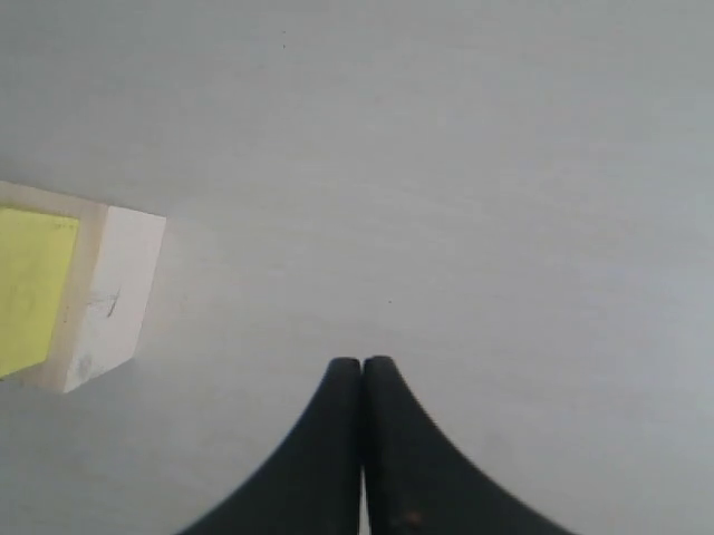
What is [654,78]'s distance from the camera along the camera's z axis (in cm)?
31.7

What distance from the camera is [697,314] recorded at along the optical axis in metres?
0.316

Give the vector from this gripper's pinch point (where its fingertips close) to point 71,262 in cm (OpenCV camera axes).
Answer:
(-11.7, -2.7, 10.7)

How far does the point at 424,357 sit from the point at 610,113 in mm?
175

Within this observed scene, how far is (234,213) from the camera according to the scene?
1.017 ft

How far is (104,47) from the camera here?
310 millimetres

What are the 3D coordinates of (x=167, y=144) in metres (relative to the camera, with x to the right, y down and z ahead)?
(-0.105, -0.057, 0.310)

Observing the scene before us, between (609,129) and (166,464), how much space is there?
0.312 metres

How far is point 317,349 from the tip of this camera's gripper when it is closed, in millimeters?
193

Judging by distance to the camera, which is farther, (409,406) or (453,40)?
(453,40)

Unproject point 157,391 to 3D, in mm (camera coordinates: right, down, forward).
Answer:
(-109, 82, 307)

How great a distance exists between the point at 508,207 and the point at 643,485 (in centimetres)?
17.5

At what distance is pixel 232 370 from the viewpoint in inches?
12.14

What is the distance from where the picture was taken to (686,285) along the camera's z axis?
1.036 ft

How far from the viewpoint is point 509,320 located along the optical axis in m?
0.313

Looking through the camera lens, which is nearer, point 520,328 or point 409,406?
point 409,406

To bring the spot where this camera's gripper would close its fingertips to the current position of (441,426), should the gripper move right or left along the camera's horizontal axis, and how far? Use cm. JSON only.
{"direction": "right", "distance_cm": 4.7}

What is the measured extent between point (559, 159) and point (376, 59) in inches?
4.68

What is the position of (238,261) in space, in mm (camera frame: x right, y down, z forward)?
(-66, 9, 309)

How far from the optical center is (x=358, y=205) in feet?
1.023

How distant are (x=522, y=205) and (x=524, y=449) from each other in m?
0.138

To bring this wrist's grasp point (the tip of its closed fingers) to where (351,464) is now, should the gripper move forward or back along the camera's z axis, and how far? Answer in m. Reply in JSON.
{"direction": "back", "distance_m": 0.041}

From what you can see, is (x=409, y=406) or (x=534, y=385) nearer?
(x=409, y=406)

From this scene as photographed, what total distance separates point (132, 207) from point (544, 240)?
0.233 m

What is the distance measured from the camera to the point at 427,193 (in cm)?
31.3
